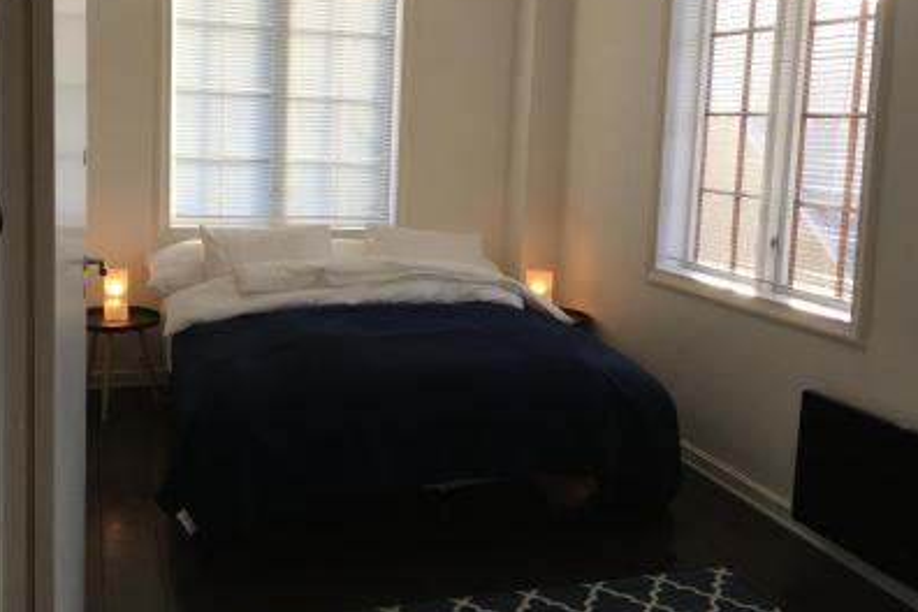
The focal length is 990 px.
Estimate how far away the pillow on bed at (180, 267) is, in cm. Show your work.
Edges: (148, 277), (205, 257)
Real span ≈ 27.4 cm
Span in the image = √((205 − 148)² + (277 − 257)²) = 60 px
Distance = focal length × real span / span in the image = 990 × 27.4 / 60 = 452.1 cm
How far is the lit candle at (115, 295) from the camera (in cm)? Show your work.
Edges: (114, 267), (114, 323)
Real span ≈ 25.4 cm
Span in the image = 323 − 267 = 56 px
Distance = focal length × real span / span in the image = 990 × 25.4 / 56 = 449.0 cm
